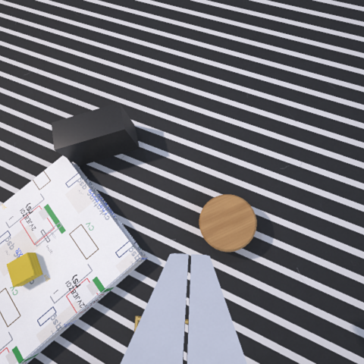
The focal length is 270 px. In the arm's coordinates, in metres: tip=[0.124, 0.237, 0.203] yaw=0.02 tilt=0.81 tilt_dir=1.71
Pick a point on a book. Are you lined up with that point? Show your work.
Book: at (65, 259)
Where the gripper would land if it went straight down: (210, 259)
Offset right in the image ≈ -0.119 m
Offset up in the image ≈ -0.006 m
Image right, in the arm's axes = (cos(yaw), sin(yaw)) = (cos(0.02), sin(0.02)) = (1.000, 0.020)
Image up, in the arm's axes = (-sin(yaw), cos(yaw)) = (-0.020, 1.000)
Move = offset right * image right + offset up * image up = -0.119 * (1.000, 0.020) + (-0.006) * (-0.020, 1.000) = (-0.119, -0.008) m
Target = tip + move = (0.124, 0.237) + (-0.119, -0.008) = (0.005, 0.229) m
Distance to move = sqrt((-0.119)^2 + (-0.008)^2) = 0.119 m
Lined up (within 0.02 m)? 0.119 >= 0.02, so no
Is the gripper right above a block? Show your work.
Block: at (94, 135)
Where the gripper would land if it went straight down: (210, 259)
Offset right in the image ≈ -0.097 m
Offset up in the image ≈ 0.096 m
Image right, in the arm's axes = (cos(yaw), sin(yaw)) = (cos(0.02), sin(0.02)) = (1.000, 0.020)
Image up, in the arm's axes = (-sin(yaw), cos(yaw)) = (-0.020, 1.000)
Move = offset right * image right + offset up * image up = -0.097 * (1.000, 0.020) + 0.096 * (-0.020, 1.000) = (-0.099, 0.094) m
Target = tip + move = (0.124, 0.237) + (-0.099, 0.094) = (0.025, 0.331) m
Distance to move = sqrt((-0.099)^2 + 0.094^2) = 0.137 m
Lined up (within 0.02 m)? 0.137 >= 0.02, so no
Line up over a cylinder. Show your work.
Cylinder: at (228, 223)
Where the gripper would land if it went straight down: (210, 259)
Offset right in the image ≈ 0.015 m
Offset up in the image ≈ 0.029 m
Image right, in the arm's axes = (cos(yaw), sin(yaw)) = (cos(0.02), sin(0.02)) = (1.000, 0.020)
Image up, in the arm's axes = (-sin(yaw), cos(yaw)) = (-0.020, 1.000)
Move = offset right * image right + offset up * image up = 0.015 * (1.000, 0.020) + 0.029 * (-0.020, 1.000) = (0.014, 0.029) m
Target = tip + move = (0.124, 0.237) + (0.014, 0.029) = (0.138, 0.266) m
Distance to move = sqrt(0.014^2 + 0.029^2) = 0.032 m
Lined up already (within 0.02 m)? 0.032 >= 0.02, so no
